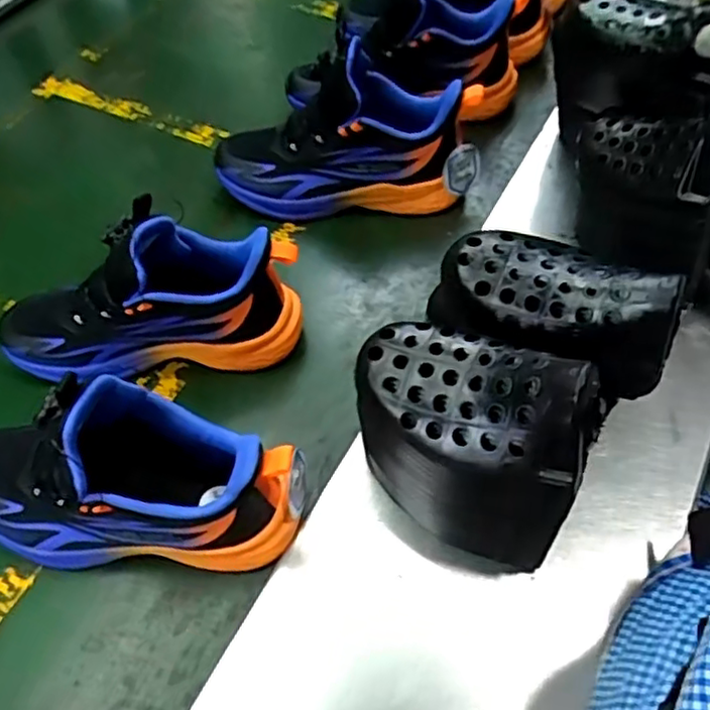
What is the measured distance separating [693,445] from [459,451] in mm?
219

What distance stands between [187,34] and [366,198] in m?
0.674

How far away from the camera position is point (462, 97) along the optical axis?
62.3 cm

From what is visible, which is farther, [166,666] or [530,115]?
[530,115]

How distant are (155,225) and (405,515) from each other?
0.285 m

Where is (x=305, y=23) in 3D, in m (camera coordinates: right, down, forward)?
(-0.074, -0.489, 0.976)

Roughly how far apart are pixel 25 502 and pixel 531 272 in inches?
14.90

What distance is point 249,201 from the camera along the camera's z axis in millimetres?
684

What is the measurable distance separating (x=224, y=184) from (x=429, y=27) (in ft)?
0.894

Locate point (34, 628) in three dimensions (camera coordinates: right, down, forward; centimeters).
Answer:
(-22.7, 19.4, 46.8)

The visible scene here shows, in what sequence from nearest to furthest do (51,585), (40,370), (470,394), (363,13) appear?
(470,394)
(51,585)
(40,370)
(363,13)

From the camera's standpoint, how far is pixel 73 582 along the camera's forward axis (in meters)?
0.486

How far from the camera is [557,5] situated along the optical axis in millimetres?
890

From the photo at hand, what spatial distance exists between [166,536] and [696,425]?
39.2 cm

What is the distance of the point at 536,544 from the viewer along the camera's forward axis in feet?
1.372

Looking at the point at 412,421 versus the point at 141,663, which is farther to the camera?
the point at 141,663

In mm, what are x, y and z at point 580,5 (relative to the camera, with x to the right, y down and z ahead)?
(190, -295, 559)

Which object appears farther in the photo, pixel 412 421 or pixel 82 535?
pixel 82 535

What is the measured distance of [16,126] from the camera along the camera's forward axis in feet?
3.932

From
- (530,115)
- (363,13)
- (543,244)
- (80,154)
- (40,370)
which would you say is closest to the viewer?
(543,244)

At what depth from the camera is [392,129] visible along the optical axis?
608 millimetres

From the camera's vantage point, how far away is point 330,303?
24.89 inches

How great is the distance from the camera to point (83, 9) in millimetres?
1167
